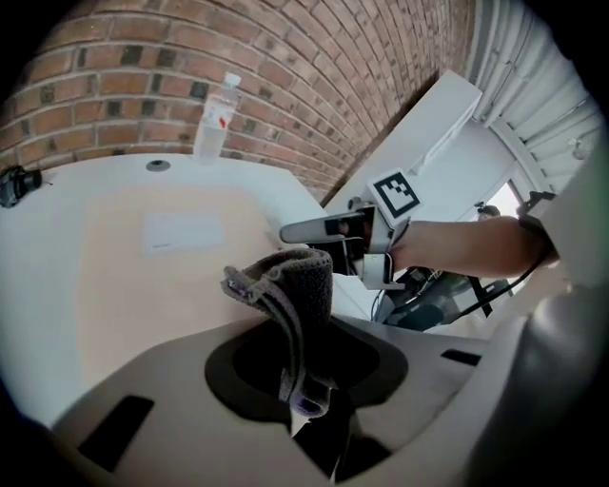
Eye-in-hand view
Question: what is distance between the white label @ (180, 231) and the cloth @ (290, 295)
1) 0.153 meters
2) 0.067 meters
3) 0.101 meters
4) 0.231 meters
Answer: 4

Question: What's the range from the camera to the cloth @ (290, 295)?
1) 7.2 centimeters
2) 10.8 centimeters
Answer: 1

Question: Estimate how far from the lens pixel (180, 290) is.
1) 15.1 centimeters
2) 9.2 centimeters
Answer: 1

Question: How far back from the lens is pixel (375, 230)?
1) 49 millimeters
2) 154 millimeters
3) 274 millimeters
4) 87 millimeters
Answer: 2

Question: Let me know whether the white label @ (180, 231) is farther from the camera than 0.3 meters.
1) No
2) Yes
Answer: 1

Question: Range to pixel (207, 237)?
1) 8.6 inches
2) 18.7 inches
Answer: 1

